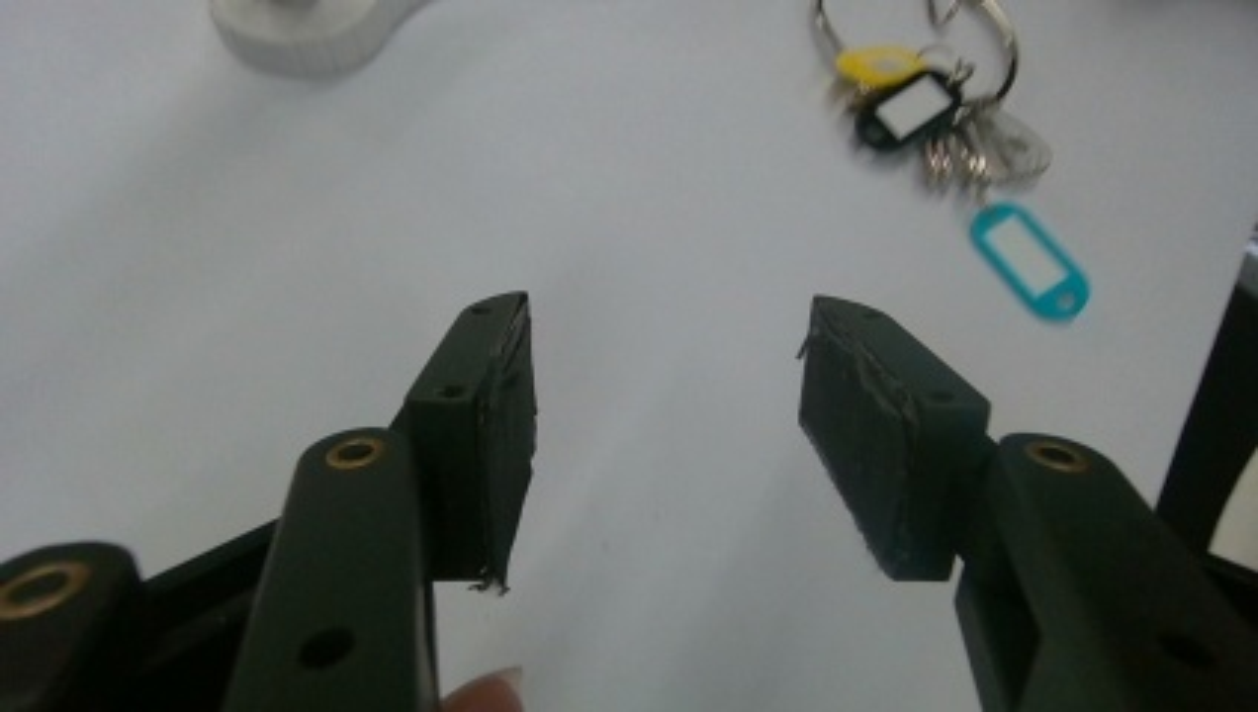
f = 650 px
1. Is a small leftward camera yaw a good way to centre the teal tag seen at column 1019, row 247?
No
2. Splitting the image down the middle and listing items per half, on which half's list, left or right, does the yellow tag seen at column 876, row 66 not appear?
Left
